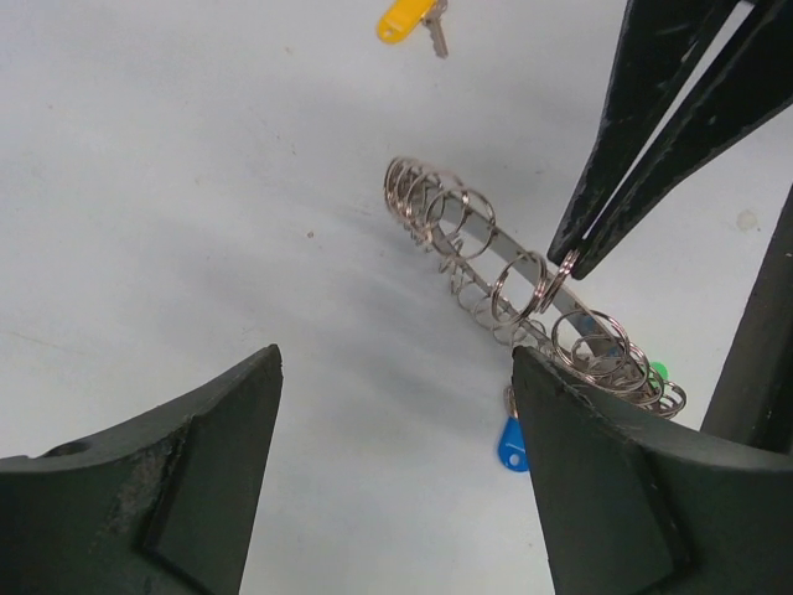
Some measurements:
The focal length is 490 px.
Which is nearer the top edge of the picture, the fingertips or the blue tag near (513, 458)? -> The fingertips are nearer the top of the picture than the blue tag near (513, 458).
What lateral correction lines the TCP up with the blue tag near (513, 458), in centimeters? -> For the blue tag near (513, 458): 6.3 centimeters right.
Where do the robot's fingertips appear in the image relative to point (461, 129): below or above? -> The robot's fingertips appear below point (461, 129) in the image.
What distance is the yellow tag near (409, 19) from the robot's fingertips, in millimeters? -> Something like 266 millimeters.
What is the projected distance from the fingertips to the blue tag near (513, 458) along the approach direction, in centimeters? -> Roughly 2.0 centimeters.
